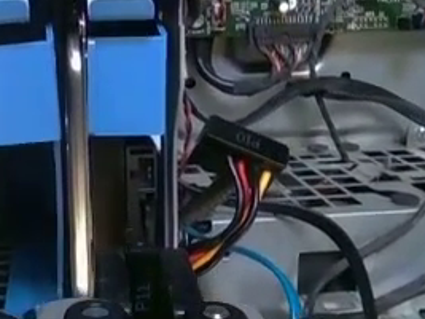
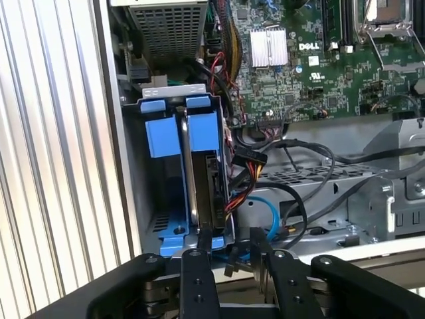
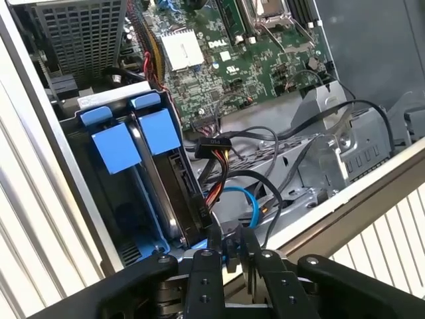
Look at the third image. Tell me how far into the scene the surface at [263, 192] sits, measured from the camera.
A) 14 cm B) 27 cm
B)
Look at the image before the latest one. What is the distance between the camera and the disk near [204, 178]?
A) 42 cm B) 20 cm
B)
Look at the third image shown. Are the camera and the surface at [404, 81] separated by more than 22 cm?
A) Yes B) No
A)
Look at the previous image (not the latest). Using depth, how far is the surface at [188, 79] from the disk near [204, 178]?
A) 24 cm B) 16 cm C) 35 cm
B)
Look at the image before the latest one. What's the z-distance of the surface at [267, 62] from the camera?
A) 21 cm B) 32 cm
B)
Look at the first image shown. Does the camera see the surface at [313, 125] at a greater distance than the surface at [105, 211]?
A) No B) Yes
B)
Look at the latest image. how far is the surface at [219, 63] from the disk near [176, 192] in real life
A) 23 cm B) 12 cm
A)
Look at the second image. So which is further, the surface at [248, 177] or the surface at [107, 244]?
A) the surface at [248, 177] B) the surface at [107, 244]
B)
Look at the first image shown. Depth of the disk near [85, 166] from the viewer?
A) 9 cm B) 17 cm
B)
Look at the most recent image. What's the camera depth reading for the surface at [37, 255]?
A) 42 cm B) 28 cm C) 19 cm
B)
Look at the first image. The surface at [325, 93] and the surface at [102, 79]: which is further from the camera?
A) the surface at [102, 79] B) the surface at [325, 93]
B)
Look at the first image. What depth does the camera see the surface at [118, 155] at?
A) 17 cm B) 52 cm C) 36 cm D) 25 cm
A)
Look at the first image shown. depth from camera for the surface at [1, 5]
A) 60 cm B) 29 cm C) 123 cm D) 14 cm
D)
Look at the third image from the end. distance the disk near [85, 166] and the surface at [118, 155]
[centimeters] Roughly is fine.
1 cm
